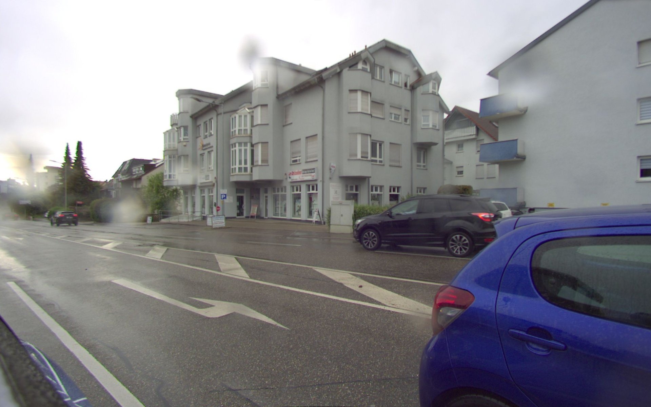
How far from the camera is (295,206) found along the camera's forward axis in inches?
1006

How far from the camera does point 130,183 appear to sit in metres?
64.7

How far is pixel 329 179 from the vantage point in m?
22.1

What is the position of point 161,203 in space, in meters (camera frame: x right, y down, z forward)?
(-18.78, 0.11, 40.03)

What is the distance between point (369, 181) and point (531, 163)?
32.4 feet

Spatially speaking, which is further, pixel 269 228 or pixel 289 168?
pixel 289 168

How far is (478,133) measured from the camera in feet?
124

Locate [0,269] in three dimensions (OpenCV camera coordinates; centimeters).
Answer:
(-817, 166, 864)

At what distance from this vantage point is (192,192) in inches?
1360

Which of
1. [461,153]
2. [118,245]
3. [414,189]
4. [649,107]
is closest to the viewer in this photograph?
[118,245]

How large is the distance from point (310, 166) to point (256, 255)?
13.8 m

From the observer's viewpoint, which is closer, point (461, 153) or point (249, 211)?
point (249, 211)

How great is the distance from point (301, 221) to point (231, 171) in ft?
27.0

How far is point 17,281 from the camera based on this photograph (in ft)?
23.6

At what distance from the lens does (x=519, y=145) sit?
19211mm

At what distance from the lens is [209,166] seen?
30.6 metres

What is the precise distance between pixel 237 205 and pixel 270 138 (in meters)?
7.25

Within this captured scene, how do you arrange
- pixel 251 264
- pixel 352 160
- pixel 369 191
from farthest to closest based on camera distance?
pixel 251 264 → pixel 369 191 → pixel 352 160

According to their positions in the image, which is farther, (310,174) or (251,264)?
(251,264)

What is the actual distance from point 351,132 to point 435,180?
11.0m

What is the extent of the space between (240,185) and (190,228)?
6349mm

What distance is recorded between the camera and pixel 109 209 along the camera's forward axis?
39132mm

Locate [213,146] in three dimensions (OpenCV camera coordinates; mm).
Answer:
(-9207, -4700, 29226)
